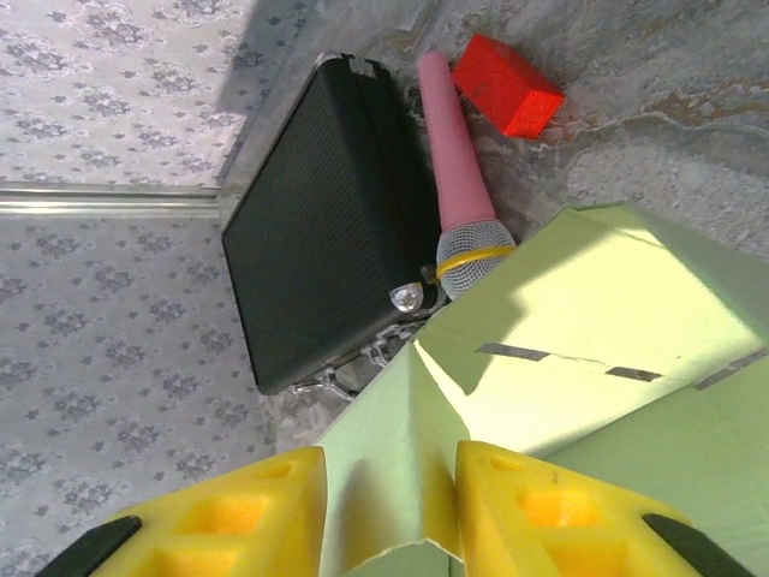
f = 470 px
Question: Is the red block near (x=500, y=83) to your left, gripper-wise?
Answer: nope

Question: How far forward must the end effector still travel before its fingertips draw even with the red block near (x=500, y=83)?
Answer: 214 mm

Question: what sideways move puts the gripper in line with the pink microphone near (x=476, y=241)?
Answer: right 52 mm

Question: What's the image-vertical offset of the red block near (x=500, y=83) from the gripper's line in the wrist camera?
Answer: up 65 mm

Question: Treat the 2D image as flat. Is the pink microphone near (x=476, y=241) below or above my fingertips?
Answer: above

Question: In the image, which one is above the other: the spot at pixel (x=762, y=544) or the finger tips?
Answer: the finger tips

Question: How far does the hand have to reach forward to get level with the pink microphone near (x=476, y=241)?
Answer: 187 mm

